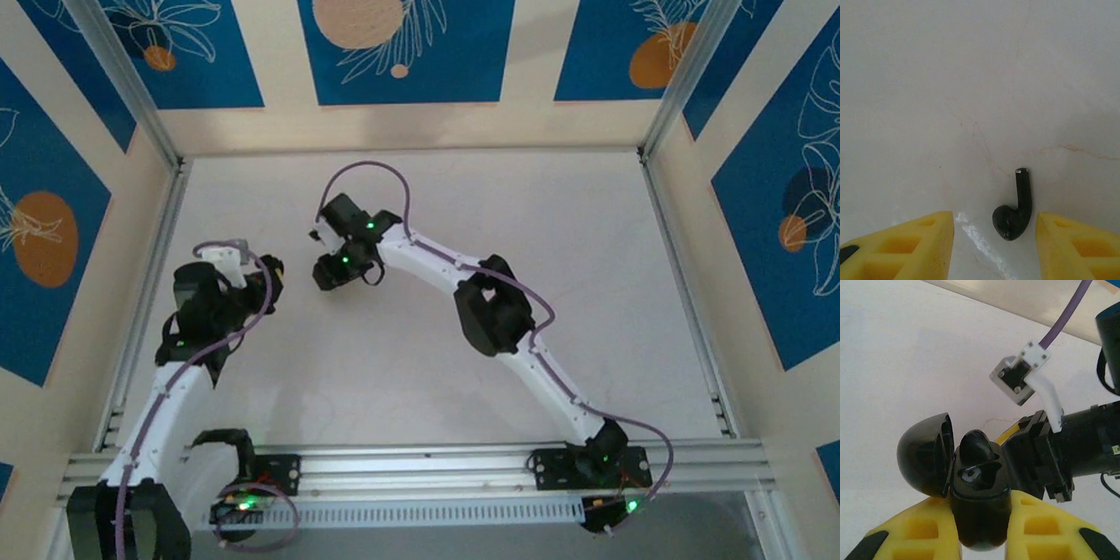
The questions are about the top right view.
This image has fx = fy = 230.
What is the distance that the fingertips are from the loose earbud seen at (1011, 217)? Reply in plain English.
The loose earbud seen at (1011, 217) sits 11 mm from the gripper's fingertips.
